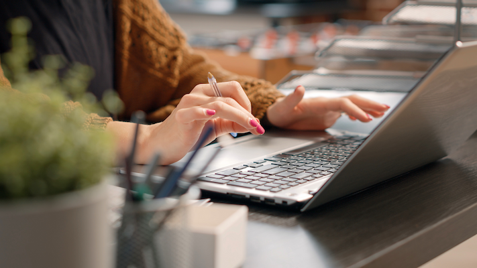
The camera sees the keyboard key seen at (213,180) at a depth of 76.6 cm.
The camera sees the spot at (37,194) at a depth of 49.2 cm.
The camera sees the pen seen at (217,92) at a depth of 88.3 cm.
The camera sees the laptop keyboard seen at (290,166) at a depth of 81.8 cm.
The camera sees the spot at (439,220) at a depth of 69.3 cm.
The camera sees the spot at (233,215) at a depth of 61.2 cm.
